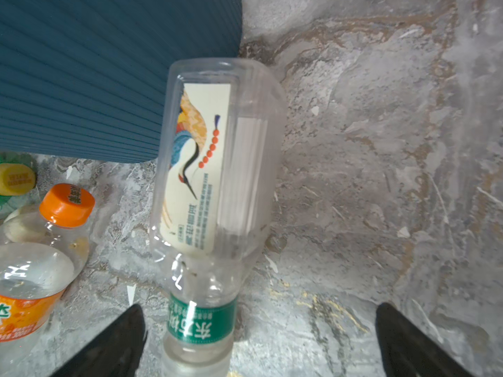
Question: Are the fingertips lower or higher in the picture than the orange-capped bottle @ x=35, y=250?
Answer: lower

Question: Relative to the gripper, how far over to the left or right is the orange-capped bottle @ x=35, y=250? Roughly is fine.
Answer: 15 centimeters left

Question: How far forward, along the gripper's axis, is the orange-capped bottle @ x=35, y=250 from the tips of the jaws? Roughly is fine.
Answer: ~6 centimeters

